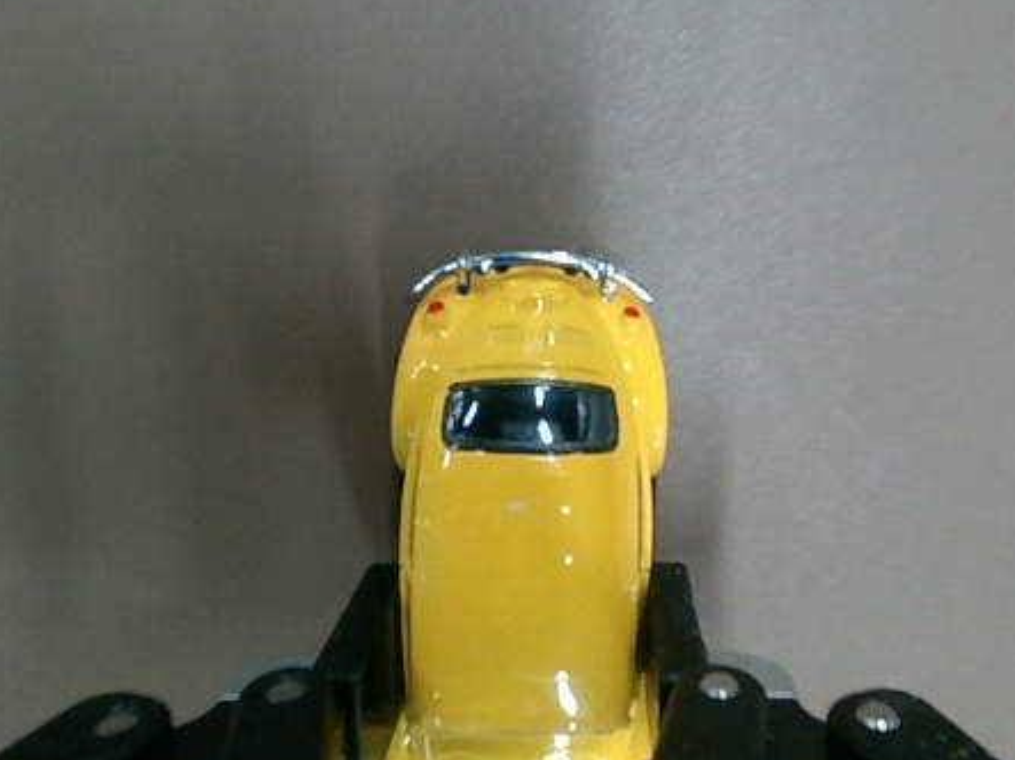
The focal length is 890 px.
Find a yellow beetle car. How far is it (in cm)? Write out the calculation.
Pixel: (530, 417)
Edge pixels: (401, 533), (651, 537)
Size in the image = sqrt((651 - 401)^2 + (537 - 533)^2) = 250 px
True size ≈ 3.8 cm
Depth = focal length * true size / size in the image = 890 * 3.8 / 250 = 13.5 cm
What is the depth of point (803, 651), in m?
0.175
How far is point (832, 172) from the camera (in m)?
0.164
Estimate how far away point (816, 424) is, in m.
0.170
